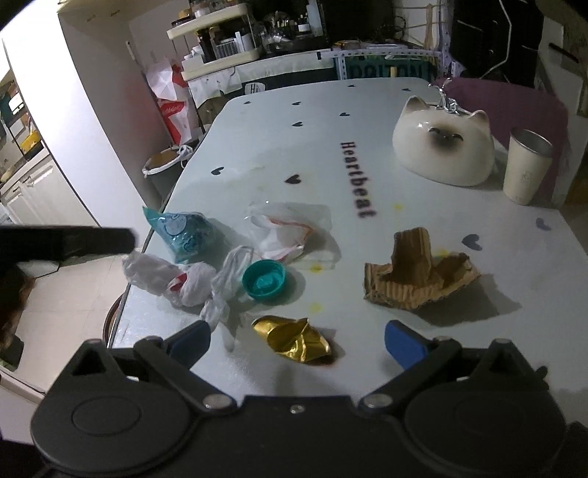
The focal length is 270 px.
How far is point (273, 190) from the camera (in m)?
0.429
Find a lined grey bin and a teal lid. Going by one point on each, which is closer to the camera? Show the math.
Lined grey bin: at (165, 167), depth ≈ 110.0 cm
Teal lid: at (264, 280), depth ≈ 31.0 cm
Compare the depths: 31.0 < 110.0
Closer to the camera: teal lid
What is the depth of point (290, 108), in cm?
66.7
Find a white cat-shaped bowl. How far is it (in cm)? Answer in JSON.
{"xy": [443, 143], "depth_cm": 33.0}
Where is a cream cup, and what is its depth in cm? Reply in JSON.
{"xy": [525, 165], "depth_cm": 27.2}
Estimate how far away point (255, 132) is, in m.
0.595
